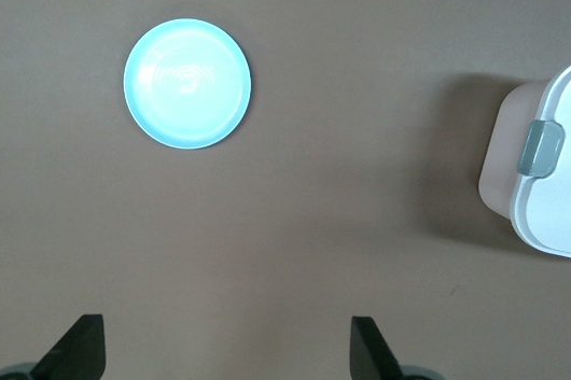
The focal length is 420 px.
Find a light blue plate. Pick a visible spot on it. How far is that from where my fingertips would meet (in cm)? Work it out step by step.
Where the fingertips would meet: at (227, 339), depth ≈ 16.4 cm
Light blue plate: at (186, 78), depth ≈ 61.0 cm
Ahead = object depth - fingertip depth = 61.0 - 16.4 = 44.6 cm
Right of the fingertips ≈ -8.7 cm
Down from the fingertips ≈ -21.5 cm
Distance = √(ahead² + right² + down²) = √(44.6² + (-8.7)² + (-21.5)²) = 50.3 cm
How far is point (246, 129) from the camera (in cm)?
63.1
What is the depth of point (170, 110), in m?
0.62
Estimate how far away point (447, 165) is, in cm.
63.6
